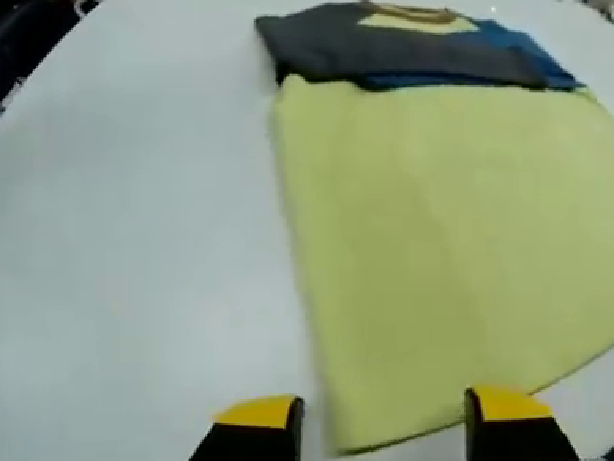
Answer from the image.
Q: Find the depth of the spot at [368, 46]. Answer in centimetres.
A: 27.2 cm
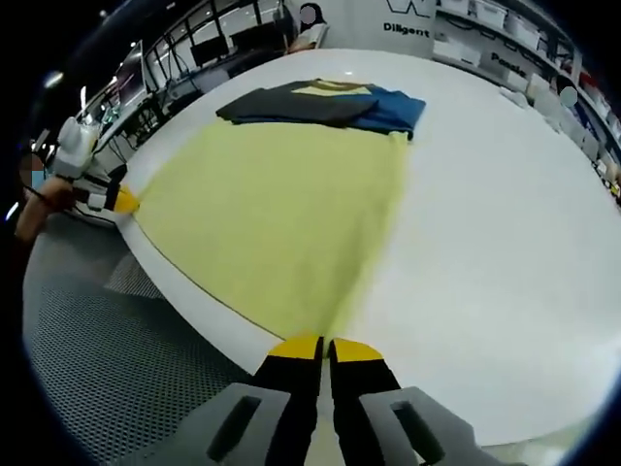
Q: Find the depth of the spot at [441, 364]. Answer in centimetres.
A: 10.0 cm
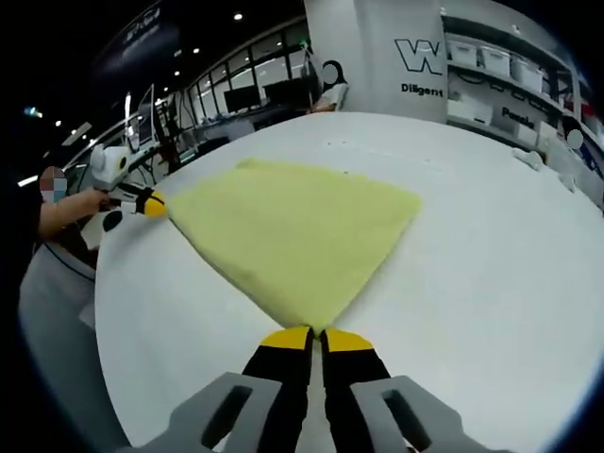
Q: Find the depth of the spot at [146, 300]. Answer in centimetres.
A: 16.0 cm
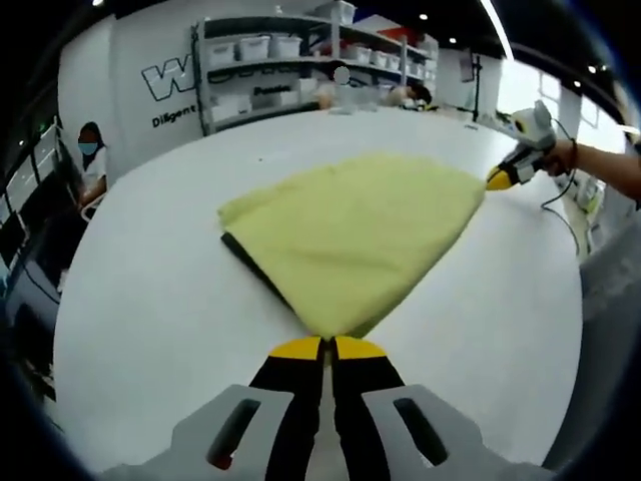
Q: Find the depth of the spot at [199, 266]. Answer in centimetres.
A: 18.7 cm
